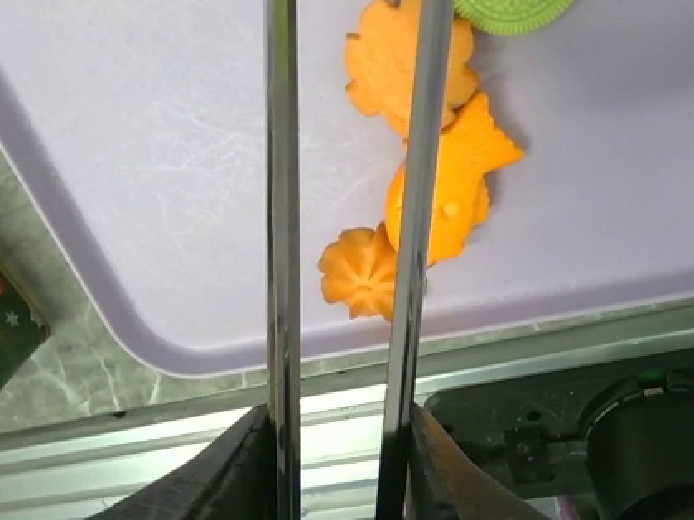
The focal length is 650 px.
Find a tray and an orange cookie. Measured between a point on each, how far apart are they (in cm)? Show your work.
Tray: pixel (693, 111), depth: about 21.7 cm
Orange cookie: pixel (358, 262), depth: about 25.5 cm
Offset in the image plane: about 12.2 cm
Depth offset = 25.5 - 21.7 = 3.8 cm
Total distance = sqrt(offset in the image plane^2 + depth offset^2) = sqrt(12.2^2 + 3.8^2) = 12.8 cm
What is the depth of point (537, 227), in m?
0.248
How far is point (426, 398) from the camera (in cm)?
30.8
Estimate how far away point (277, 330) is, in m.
0.123
